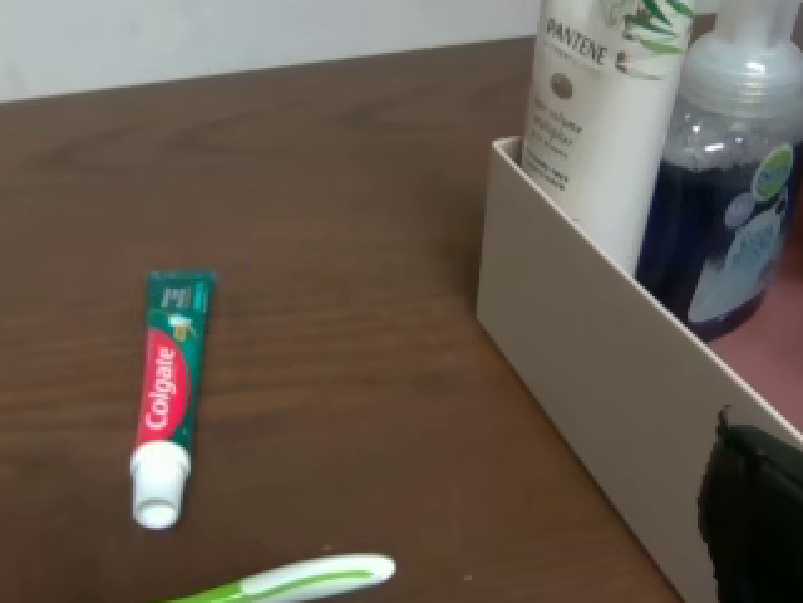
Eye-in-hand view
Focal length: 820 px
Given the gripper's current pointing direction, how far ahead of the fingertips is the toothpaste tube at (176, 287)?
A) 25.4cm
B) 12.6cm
A) 25.4cm
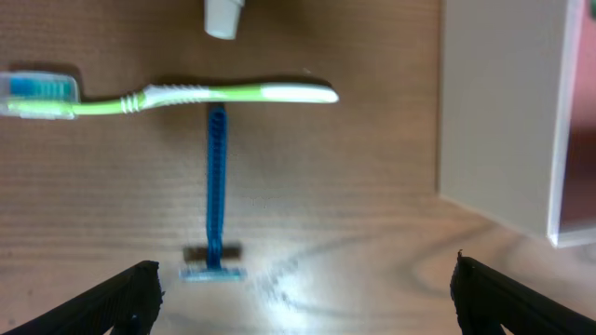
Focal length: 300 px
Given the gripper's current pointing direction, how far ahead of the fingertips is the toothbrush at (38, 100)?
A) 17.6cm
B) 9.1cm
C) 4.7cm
B) 9.1cm
